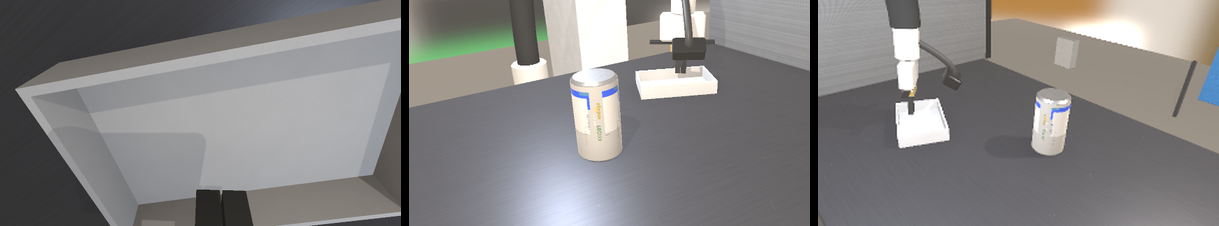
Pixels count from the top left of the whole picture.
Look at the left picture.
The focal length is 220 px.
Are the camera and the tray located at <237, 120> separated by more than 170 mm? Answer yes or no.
No.
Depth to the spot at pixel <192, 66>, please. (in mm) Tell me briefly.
66 mm or so.
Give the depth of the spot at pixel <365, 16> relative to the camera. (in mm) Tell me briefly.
Its depth is about 67 mm.
